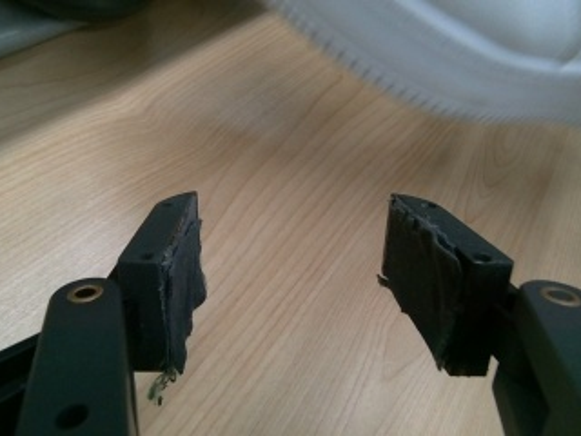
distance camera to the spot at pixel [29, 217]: 15.1cm
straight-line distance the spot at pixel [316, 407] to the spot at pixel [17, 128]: 18.0cm
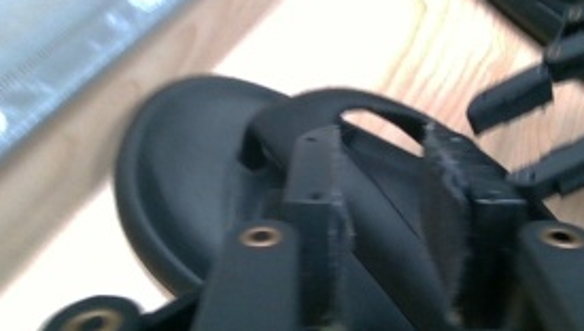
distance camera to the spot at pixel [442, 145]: 9.7cm
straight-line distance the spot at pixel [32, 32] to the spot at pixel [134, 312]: 22.6cm
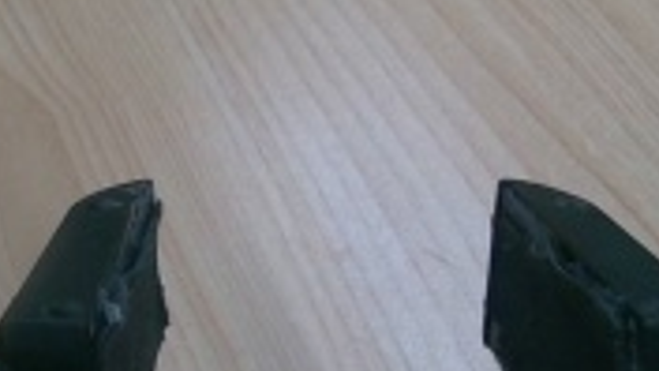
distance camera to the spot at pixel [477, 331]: 18.5cm
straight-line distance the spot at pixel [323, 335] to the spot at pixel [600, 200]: 7.4cm
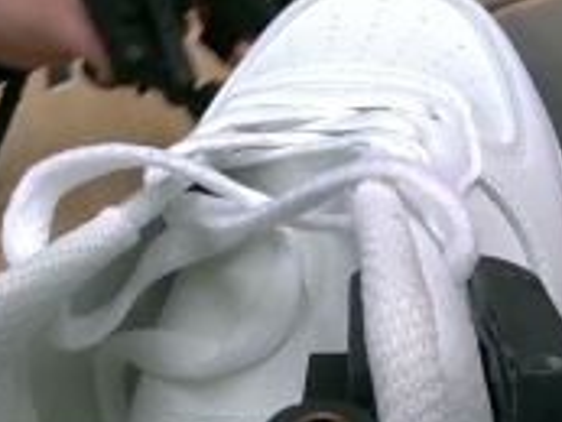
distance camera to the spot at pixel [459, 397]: 7.8cm
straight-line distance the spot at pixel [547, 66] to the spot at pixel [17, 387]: 41.9cm
